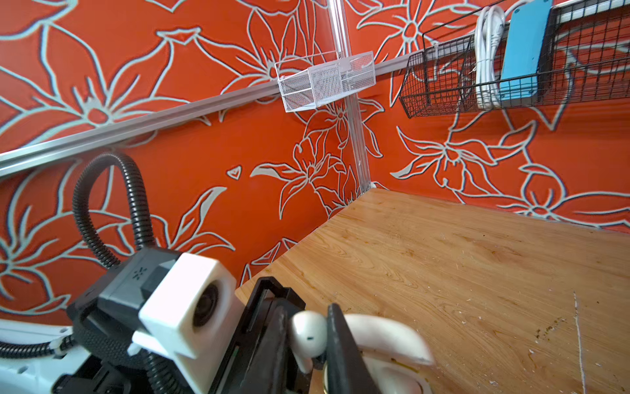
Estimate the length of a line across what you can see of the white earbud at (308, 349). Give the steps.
Actual size ≈ 2.7 cm
Endpoints: (308, 310), (308, 373)
Apparent size = 373 - 310 = 63 px
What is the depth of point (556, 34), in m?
0.403
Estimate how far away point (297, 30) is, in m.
0.653
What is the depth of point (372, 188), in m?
0.919
